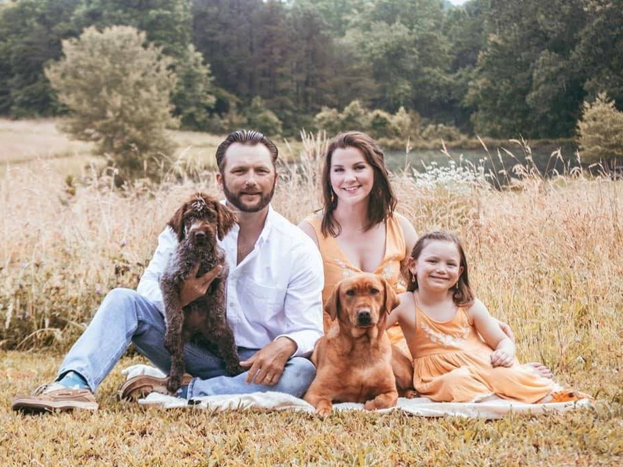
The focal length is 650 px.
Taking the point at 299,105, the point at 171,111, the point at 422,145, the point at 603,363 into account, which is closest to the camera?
the point at 603,363

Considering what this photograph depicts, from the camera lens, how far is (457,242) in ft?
12.4

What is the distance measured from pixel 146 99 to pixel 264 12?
631 centimetres

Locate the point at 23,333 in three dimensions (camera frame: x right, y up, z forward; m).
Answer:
(-2.47, -0.86, 5.51)

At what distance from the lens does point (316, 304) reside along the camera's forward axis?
12.2 feet

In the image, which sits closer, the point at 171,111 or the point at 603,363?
the point at 603,363

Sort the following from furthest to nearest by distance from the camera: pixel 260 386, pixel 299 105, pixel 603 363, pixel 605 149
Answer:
1. pixel 299 105
2. pixel 605 149
3. pixel 603 363
4. pixel 260 386

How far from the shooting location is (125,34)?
23.2 meters

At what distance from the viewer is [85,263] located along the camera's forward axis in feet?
19.7

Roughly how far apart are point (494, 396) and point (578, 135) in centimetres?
557

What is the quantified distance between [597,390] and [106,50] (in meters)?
22.6

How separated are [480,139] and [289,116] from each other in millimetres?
8993

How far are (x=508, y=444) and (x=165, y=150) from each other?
19854 mm

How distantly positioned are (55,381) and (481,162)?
5839 mm

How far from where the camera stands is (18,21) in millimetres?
20645

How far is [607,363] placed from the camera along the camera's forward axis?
4.25 meters

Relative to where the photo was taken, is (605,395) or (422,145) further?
(422,145)

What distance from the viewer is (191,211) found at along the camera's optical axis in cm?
309

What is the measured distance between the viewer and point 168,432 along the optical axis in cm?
310

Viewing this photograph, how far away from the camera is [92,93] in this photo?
23375 mm

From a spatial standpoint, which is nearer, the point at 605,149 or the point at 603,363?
the point at 603,363

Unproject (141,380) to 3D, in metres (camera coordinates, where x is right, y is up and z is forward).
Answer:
(-0.97, -0.84, 3.66)

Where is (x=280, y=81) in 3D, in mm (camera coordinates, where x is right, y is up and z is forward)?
(-833, 4147, 17619)
